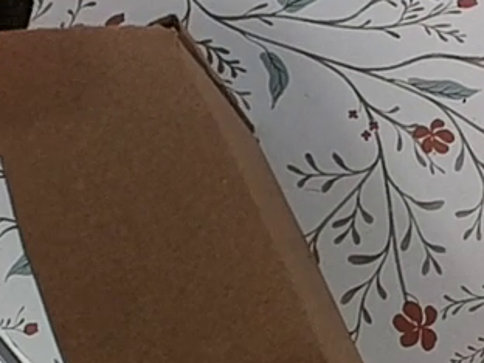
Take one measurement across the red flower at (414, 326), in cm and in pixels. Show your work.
Actual size ≈ 1.6 cm
Edge pixels: (414, 303), (414, 345)
Size in pixels = 345 − 303 = 42 px
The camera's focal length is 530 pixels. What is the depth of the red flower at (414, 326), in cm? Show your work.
Depth = focal length × actual size ÷ size in pixels = 530 × 1.6 ÷ 42 = 20.2 cm
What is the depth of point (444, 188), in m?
0.195
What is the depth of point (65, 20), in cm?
25.7
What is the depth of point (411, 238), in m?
0.195
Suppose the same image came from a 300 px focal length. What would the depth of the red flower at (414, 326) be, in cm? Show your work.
Depth = focal length × actual size ÷ size in pixels = 300 × 1.6 ÷ 42 = 11.4 cm
